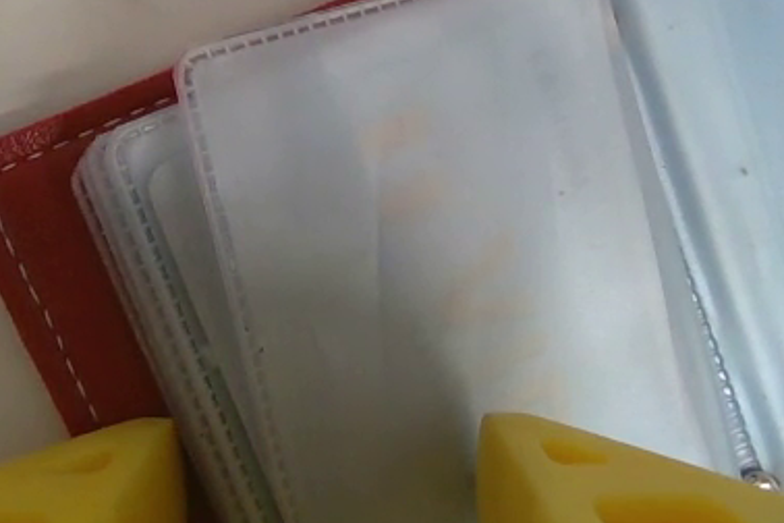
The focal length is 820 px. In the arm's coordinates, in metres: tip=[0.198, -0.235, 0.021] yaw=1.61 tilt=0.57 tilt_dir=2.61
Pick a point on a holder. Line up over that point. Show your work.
Holder: pixel (34, 256)
Where the gripper would land: (325, 454)
Error right in the picture: about -0.031 m
Error up in the picture: about 0.023 m
Picture right, in the arm's axes = (cos(yaw), sin(yaw)) = (cos(1.61), sin(1.61)) = (-0.039, 0.999)
Picture up, in the arm's axes = (-sin(yaw), cos(yaw)) = (-0.999, -0.039)
Move = error right * picture right + error up * picture up = -0.031 * (-0.039, 0.999) + 0.023 * (-0.999, -0.039) = (-0.022, -0.032) m
Goal = tip + move = (0.198, -0.235) + (-0.022, -0.032) = (0.176, -0.267) m
Distance to move = sqrt((-0.022)^2 + (-0.032)^2) = 0.039 m
Lined up before the move (within 0.02 m)? 0.039 >= 0.02, so no
